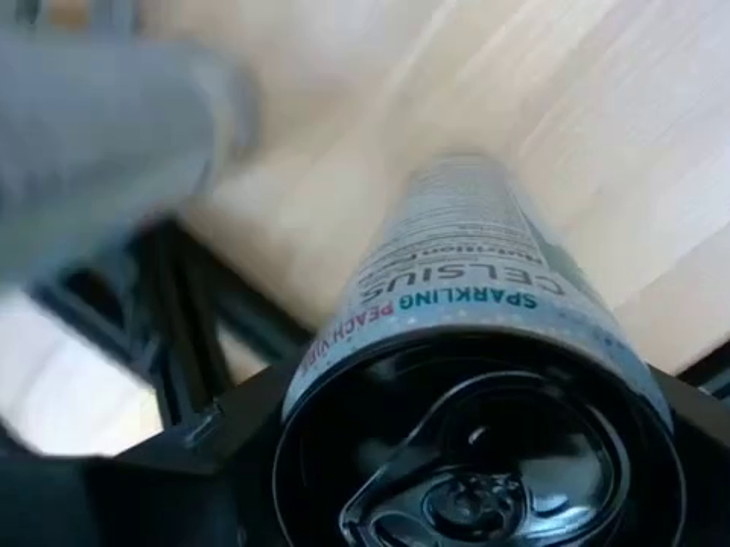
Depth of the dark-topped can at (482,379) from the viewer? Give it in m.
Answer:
0.061
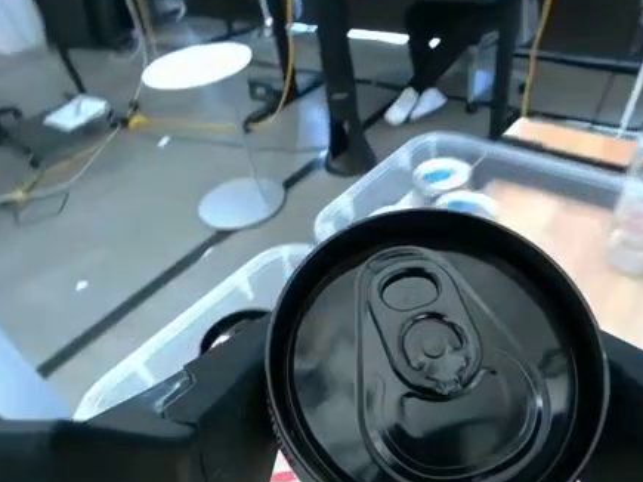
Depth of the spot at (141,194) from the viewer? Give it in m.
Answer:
2.685
